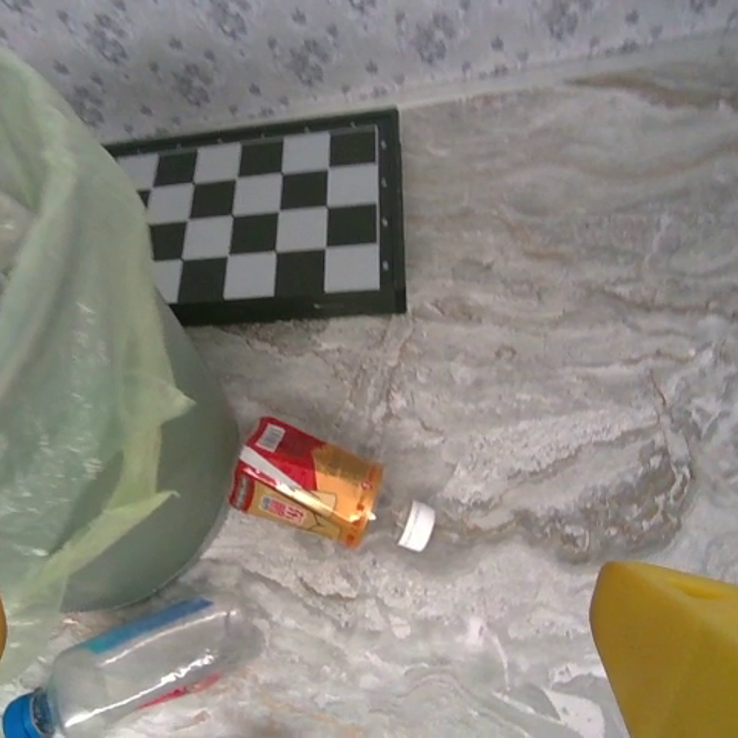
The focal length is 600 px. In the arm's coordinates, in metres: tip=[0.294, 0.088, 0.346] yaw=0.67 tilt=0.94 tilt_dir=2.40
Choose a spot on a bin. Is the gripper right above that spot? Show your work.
Bin: pixel (28, 306)
Spot straight below the gripper: (413, 658)
Gap right in the image ≈ -0.089 m
Gap up in the image ≈ 0.091 m
Image right, in the arm's axes = (cos(yaw), sin(yaw)) = (cos(0.67), sin(0.67)) = (0.784, 0.621)
Image up, in the arm's axes = (-sin(yaw), cos(yaw)) = (-0.621, 0.784)
Move = gap right · image right + gap up · image up = -0.089 · (0.784, 0.621) + 0.091 · (-0.621, 0.784) = (-0.126, 0.016) m
New position = tip + move = (0.294, 0.088) + (-0.126, 0.016) = (0.168, 0.104) m
Distance to move = √((-0.126)² + 0.016²) = 0.127 m
Lined up (within 0.02 m)? 0.127 ≥ 0.02, so no
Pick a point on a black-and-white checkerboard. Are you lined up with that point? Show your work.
Black-and-white checkerboard: pixel (257, 217)
Spot straight below the gripper: (413, 658)
Gap right in the image ≈ -0.087 m
Gap up in the image ≈ 0.329 m
Image right, in the arm's axes = (cos(yaw), sin(yaw)) = (cos(0.67), sin(0.67)) = (0.784, 0.621)
Image up, in the arm's axes = (-sin(yaw), cos(yaw)) = (-0.621, 0.784)
Move = gap right · image right + gap up · image up = -0.087 · (0.784, 0.621) + 0.329 · (-0.621, 0.784) = (-0.273, 0.204) m
New position = tip + move = (0.294, 0.088) + (-0.273, 0.204) = (0.021, 0.292) m
Distance to move = √((-0.273)² + 0.204²) = 0.341 m
Lined up (within 0.02 m)? 0.341 ≥ 0.02, so no
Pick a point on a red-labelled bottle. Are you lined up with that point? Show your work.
Red-labelled bottle: pixel (314, 483)
Spot straight below the gripper: (413, 658)
Gap right in the image ≈ -0.047 m
Gap up in the image ≈ 0.098 m
Image right, in the arm's axes = (cos(yaw), sin(yaw)) = (cos(0.67), sin(0.67)) = (0.784, 0.621)
Image up, in the arm's axes = (-sin(yaw), cos(yaw)) = (-0.621, 0.784)
Move = gap right · image right + gap up · image up = -0.047 · (0.784, 0.621) + 0.098 · (-0.621, 0.784) = (-0.098, 0.048) m
New position = tip + move = (0.294, 0.088) + (-0.098, 0.048) = (0.196, 0.136) m
Distance to move = √((-0.098)² + 0.048²) = 0.109 m
Lined up (within 0.02 m)? 0.109 ≥ 0.02, so no
